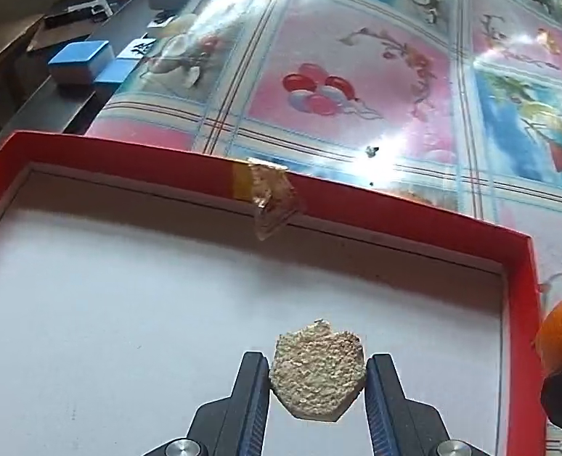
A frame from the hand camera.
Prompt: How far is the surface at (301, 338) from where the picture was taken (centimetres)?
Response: 11.6 cm, roughly.

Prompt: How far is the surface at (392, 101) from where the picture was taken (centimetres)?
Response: 27.9 cm, roughly.

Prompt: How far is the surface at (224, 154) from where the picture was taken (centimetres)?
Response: 24.2 cm, roughly.

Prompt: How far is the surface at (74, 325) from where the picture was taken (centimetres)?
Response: 17.2 cm, roughly.

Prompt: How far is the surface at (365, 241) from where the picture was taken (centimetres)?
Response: 20.2 cm, roughly.

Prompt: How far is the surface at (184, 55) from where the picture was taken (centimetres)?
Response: 26.5 cm, roughly.

